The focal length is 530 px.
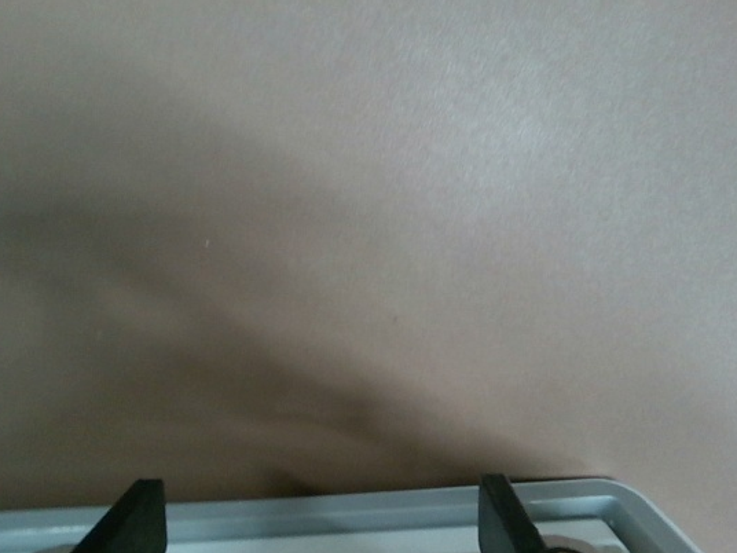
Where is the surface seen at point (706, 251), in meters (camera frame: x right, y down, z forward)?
(0.121, -0.009, 0.191)

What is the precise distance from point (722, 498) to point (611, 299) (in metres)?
0.107

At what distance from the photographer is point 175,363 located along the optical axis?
186 millimetres

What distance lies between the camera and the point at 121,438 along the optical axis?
19.1cm

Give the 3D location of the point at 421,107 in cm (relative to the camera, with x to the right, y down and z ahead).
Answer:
(1.7, -5.4, 17.2)

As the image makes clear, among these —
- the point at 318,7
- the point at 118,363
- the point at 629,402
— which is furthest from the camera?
the point at 629,402

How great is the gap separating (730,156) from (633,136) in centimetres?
3.7

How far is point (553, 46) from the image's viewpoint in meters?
0.171

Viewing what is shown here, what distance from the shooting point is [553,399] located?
0.661ft

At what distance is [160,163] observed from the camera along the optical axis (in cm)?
17.0

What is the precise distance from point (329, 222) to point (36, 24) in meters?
0.105

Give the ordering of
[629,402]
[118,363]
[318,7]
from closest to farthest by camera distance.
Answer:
[318,7] < [118,363] < [629,402]

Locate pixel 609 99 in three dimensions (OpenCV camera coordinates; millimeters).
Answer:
(79, -58, 176)

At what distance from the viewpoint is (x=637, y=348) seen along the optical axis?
0.653 ft

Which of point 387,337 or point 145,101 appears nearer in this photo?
point 145,101

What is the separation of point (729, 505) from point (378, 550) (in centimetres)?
15.6

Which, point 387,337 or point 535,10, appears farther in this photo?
point 387,337

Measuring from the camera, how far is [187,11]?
0.160 meters

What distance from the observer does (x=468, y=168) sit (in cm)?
17.8

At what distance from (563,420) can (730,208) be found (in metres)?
0.096

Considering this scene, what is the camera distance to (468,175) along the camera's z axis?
0.585 feet

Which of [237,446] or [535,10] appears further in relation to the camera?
[237,446]

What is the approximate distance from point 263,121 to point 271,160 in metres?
0.012
